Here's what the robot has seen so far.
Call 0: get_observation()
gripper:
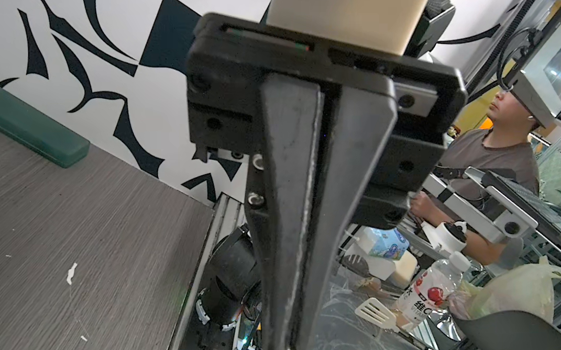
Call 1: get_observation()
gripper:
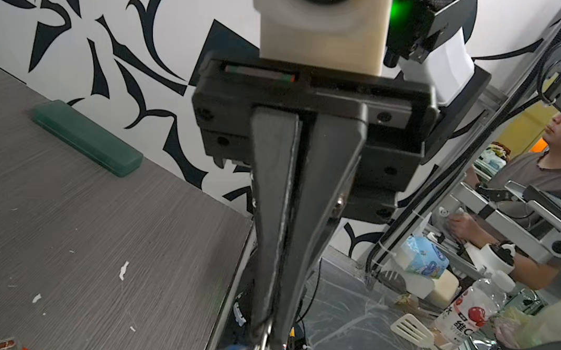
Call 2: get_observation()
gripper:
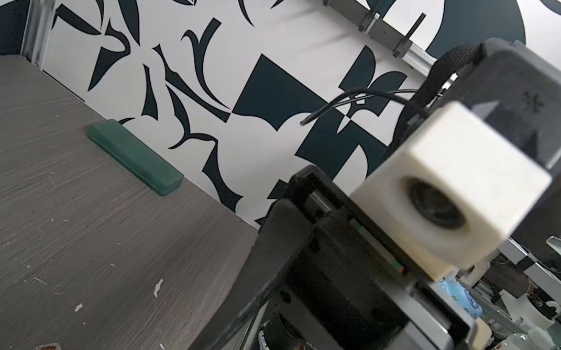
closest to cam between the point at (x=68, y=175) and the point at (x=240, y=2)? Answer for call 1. the point at (x=68, y=175)
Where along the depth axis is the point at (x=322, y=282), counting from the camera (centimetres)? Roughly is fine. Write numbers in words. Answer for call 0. nine centimetres
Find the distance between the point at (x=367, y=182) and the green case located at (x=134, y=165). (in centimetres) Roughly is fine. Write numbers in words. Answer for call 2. sixty-three centimetres
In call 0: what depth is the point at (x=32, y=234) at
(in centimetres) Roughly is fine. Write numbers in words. forty-six centimetres
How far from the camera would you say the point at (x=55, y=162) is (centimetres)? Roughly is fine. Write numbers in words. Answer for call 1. fifty-nine centimetres
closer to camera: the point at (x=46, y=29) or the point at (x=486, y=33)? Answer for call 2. the point at (x=486, y=33)
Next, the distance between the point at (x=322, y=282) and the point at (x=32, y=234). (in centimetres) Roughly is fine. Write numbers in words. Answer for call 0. fifty centimetres
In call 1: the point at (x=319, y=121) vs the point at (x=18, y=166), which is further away the point at (x=18, y=166)
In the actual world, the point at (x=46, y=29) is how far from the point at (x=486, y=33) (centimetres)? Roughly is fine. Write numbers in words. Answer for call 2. ninety-one centimetres
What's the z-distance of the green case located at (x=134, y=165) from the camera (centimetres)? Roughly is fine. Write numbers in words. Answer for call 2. sixty-eight centimetres
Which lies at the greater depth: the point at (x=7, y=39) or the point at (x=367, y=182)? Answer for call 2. the point at (x=7, y=39)
